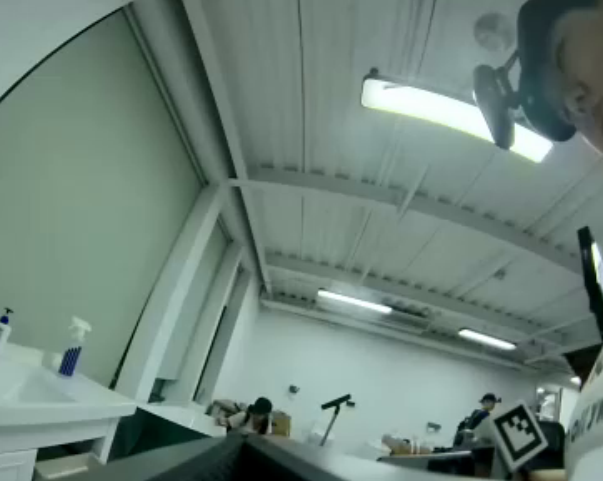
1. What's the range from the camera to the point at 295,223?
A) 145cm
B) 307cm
B
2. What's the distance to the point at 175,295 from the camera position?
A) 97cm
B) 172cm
B
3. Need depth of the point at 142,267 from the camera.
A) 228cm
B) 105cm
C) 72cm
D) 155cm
D
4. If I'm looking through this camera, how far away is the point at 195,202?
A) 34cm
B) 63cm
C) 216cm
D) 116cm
C
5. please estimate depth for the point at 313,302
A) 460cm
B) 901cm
A
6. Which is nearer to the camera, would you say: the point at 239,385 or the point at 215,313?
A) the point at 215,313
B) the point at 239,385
A
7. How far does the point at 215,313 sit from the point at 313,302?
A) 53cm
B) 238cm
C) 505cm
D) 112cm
B
